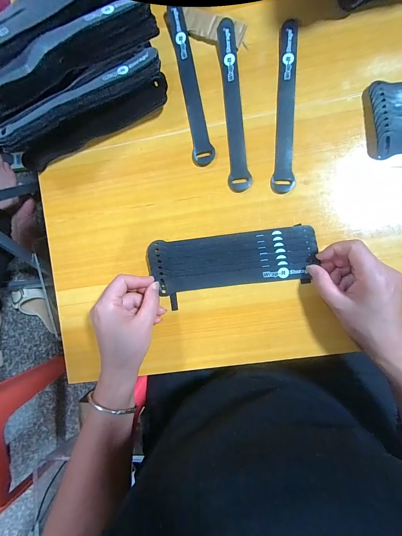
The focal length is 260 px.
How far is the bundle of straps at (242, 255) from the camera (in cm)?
31.4
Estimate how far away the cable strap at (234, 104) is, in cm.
32.1
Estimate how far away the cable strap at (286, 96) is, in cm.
31.7
